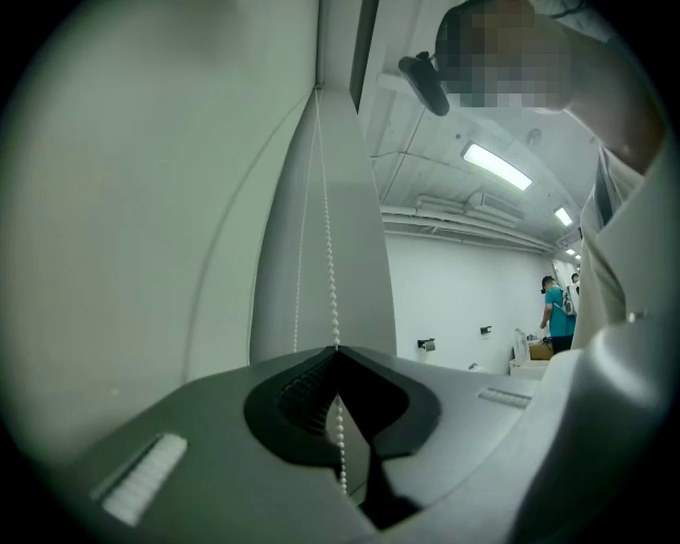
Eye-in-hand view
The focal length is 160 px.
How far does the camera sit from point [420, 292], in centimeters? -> About 207.7 centimeters from the camera.
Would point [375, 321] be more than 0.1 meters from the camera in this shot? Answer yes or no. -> yes
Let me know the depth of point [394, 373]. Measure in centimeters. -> 6.6 centimeters, roughly.
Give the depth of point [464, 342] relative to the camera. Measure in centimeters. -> Somewhere near 189.3 centimeters.
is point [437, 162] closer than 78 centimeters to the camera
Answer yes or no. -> no
